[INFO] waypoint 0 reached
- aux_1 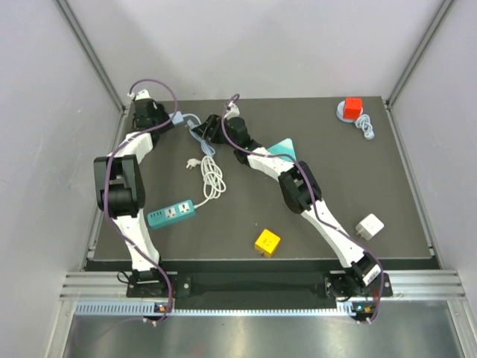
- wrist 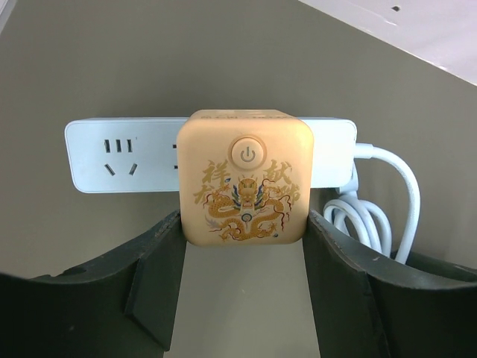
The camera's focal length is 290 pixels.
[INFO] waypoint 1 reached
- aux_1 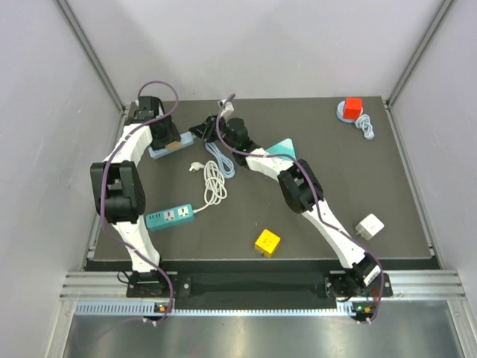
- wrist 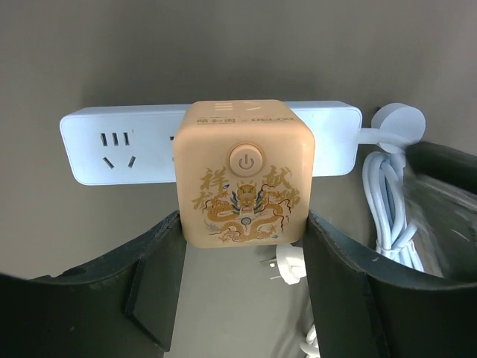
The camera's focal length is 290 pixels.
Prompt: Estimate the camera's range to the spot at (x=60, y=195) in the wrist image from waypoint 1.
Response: Close to 21.5 cm.

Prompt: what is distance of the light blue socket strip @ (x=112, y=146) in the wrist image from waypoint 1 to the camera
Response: It's 17.1 cm away.

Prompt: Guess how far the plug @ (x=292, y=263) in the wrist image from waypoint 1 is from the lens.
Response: Around 23.9 cm.

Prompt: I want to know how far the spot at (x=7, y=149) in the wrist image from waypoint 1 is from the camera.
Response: Looks like 20.0 cm.

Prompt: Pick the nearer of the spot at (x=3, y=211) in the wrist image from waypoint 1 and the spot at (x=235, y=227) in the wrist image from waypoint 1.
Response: the spot at (x=235, y=227) in the wrist image from waypoint 1

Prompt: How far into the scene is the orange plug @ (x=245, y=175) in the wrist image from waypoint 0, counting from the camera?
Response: I'd say 12.2 cm.

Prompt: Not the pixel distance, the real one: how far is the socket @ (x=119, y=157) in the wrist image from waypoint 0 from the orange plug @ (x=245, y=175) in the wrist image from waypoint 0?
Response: That's roughly 8.9 cm.

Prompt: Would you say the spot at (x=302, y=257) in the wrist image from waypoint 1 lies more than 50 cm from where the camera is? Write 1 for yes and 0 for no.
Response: 0

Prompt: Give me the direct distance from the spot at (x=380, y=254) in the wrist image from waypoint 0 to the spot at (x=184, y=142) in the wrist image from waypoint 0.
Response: Around 8.1 cm, point to point.

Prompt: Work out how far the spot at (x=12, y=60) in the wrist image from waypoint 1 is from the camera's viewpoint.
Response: Depth: 18.7 cm.

